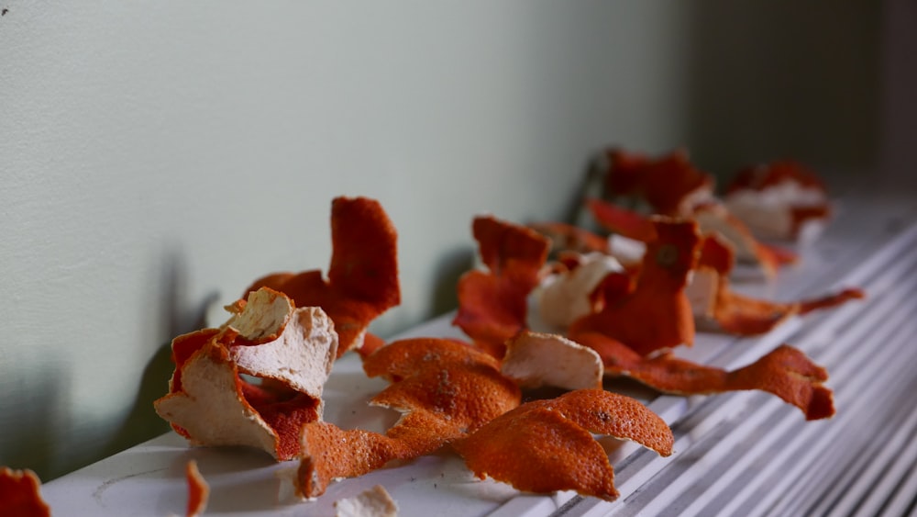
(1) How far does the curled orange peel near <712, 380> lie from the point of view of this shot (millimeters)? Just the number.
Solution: 404
